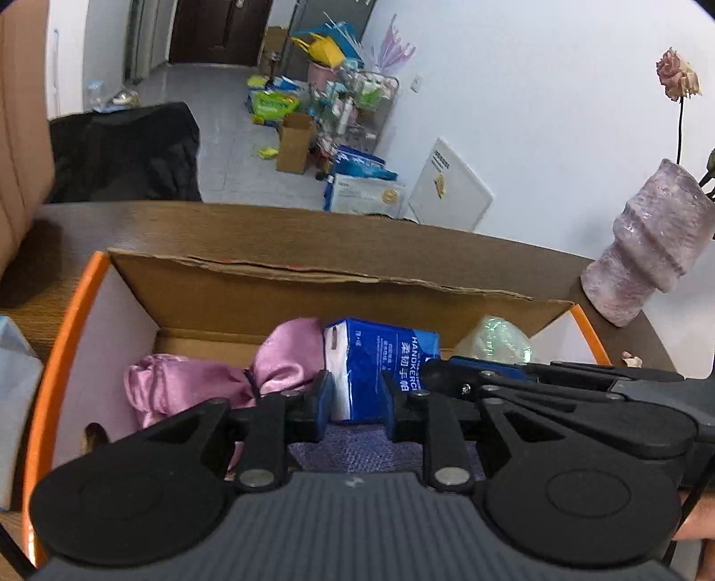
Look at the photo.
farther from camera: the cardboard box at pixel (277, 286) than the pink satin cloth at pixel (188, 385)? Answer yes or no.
Yes
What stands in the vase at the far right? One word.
Flower
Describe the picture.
A black gripper is over an open box holding pink cloth, a blue and white packet and other items, with a room cluttered with things behind it.
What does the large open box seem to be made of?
It seems to be made of cardboard.
